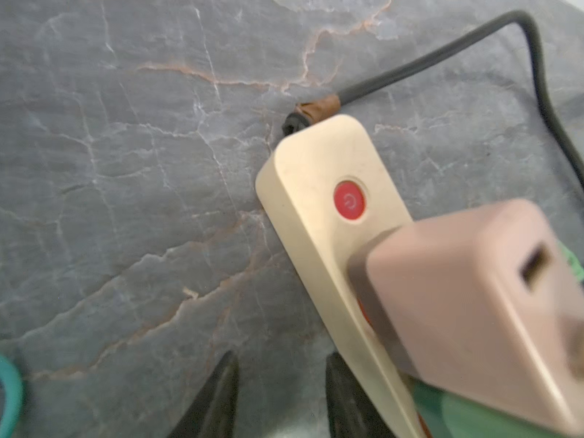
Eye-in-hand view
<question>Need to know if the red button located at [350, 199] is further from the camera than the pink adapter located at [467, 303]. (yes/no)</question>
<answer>Yes</answer>
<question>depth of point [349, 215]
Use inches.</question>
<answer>About 3.7 inches</answer>
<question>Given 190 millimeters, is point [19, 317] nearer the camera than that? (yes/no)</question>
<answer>Yes</answer>
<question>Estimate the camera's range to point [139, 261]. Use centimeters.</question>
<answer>About 9.1 centimeters</answer>
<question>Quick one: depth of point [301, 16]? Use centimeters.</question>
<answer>About 14.1 centimeters</answer>
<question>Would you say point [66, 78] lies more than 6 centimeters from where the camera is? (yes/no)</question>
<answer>Yes</answer>
